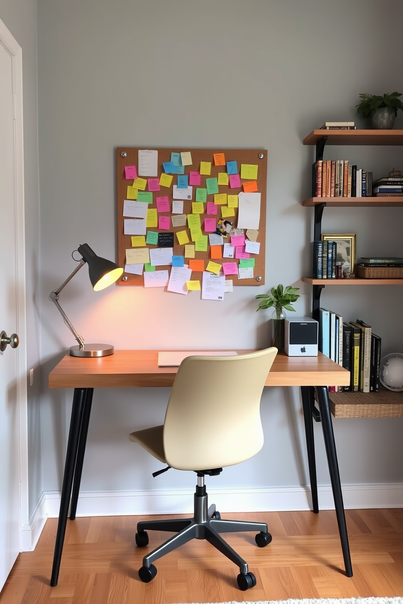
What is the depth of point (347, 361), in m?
2.584
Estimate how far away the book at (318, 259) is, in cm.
253.3
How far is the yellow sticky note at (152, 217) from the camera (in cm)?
260.4
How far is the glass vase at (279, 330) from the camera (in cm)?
259.4
